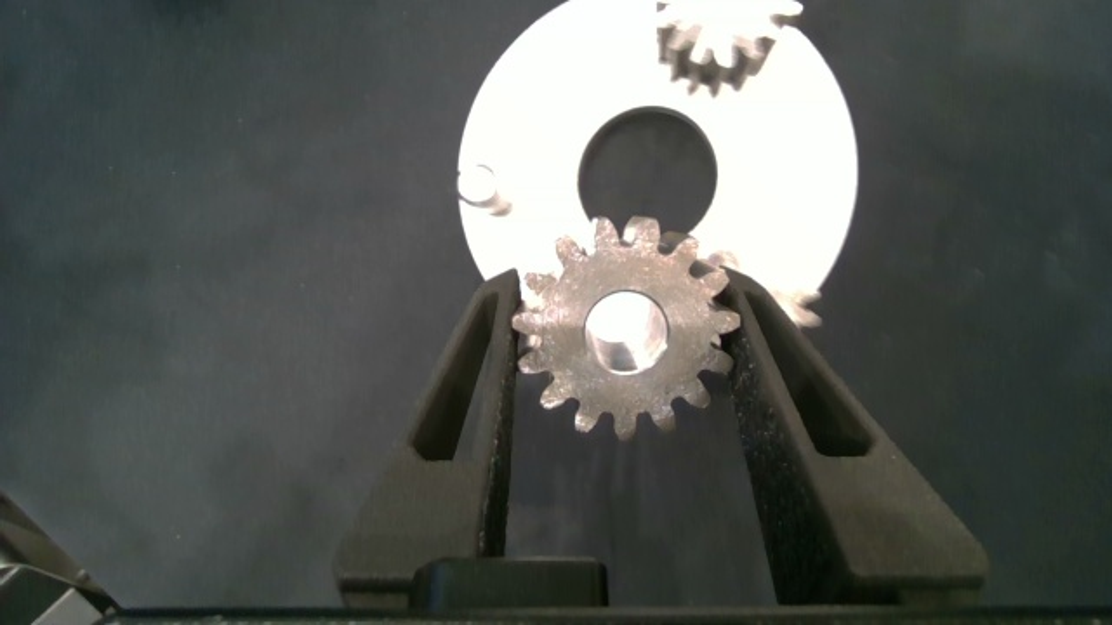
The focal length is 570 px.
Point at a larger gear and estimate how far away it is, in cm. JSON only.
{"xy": [622, 367], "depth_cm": 10.6}
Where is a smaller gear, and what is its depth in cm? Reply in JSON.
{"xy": [716, 33], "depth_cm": 16.7}
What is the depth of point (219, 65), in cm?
23.5
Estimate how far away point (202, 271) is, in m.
0.241
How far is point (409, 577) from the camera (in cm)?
6.2
